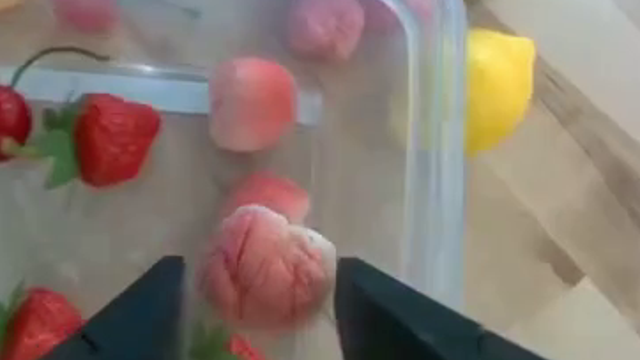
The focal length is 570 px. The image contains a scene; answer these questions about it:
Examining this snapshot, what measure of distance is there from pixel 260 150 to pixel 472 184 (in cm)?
8.3

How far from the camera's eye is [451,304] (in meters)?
0.155

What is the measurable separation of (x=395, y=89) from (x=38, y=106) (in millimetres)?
137

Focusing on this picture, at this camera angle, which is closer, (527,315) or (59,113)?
(59,113)

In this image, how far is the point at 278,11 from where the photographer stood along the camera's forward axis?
0.745 ft

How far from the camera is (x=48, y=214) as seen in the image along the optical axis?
7.76 inches

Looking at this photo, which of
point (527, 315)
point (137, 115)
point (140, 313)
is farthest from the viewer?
point (527, 315)

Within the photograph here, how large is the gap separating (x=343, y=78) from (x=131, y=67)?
0.268ft

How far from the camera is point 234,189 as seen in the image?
0.213 meters

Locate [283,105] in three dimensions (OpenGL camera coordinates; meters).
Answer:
(-0.013, 0.025, -0.195)

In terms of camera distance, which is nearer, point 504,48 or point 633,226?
point 504,48

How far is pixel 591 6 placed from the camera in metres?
0.258

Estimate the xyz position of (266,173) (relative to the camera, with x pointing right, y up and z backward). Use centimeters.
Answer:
(-2.0, 0.2, -20.4)

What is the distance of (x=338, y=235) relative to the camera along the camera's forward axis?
0.725 ft

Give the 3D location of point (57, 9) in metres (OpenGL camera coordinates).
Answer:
(-0.099, 0.065, -0.205)

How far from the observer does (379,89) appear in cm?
23.2

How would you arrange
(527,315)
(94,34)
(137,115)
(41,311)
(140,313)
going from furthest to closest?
1. (527,315)
2. (94,34)
3. (137,115)
4. (41,311)
5. (140,313)

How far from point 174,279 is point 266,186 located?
0.349 ft

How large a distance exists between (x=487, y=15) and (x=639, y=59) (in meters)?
0.065

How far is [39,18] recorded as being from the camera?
0.206 metres

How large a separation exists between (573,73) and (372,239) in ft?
0.354

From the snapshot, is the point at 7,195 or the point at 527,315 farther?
the point at 527,315

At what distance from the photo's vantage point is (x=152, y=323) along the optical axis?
73 mm
